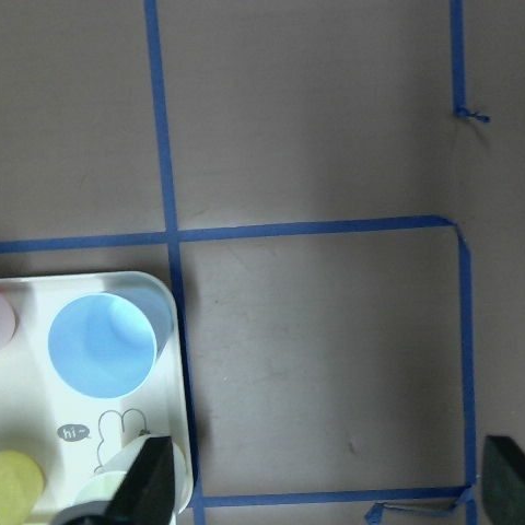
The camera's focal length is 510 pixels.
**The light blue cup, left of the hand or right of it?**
Left.

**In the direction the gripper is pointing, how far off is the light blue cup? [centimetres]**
24.5 cm.

